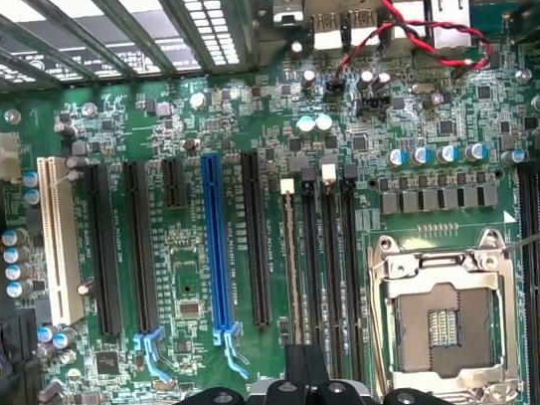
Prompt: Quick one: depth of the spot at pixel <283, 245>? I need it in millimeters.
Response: about 209 mm

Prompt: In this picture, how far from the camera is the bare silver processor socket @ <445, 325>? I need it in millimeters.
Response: about 206 mm

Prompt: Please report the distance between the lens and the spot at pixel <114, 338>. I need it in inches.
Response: about 8.4 in

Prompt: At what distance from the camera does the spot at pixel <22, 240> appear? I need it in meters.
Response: about 0.209 m

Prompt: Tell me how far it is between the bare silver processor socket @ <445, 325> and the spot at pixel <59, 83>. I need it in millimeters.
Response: about 242 mm

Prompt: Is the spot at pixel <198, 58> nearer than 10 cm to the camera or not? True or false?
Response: false

